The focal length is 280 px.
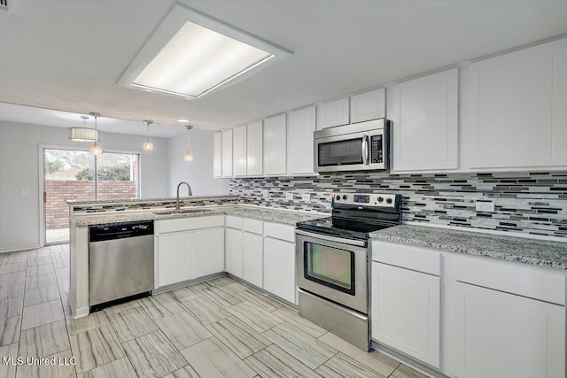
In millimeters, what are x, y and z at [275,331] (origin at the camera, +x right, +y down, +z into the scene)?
(-65, 1237, 2422)

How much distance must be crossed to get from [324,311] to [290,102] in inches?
81.9

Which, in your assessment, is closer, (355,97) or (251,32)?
(251,32)

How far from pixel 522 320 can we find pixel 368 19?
1.81 meters

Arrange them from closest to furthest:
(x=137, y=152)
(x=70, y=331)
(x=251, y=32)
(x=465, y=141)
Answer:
(x=251, y=32) < (x=465, y=141) < (x=70, y=331) < (x=137, y=152)

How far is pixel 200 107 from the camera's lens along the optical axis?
3.20m

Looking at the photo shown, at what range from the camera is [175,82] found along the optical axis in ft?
8.20

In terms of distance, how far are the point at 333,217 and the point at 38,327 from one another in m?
2.92

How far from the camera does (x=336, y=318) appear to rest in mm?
2334

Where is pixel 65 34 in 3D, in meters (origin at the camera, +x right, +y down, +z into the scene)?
(-1.29, -0.91, 1.65)

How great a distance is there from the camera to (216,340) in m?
2.29

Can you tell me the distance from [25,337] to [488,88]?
13.2ft

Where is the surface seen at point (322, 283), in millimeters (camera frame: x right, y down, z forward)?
(337, 828, 2441)

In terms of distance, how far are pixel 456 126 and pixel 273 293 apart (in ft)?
7.61

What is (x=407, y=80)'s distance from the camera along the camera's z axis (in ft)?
7.48

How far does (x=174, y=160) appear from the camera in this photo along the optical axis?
6.98 meters

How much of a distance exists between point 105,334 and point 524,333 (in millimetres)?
2975

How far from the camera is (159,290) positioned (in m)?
3.24

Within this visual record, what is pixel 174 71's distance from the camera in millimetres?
2270

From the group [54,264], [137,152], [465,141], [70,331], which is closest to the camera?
[465,141]

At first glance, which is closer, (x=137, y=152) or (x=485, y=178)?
(x=485, y=178)

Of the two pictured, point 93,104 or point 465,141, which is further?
point 93,104

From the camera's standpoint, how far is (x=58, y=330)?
7.98 feet
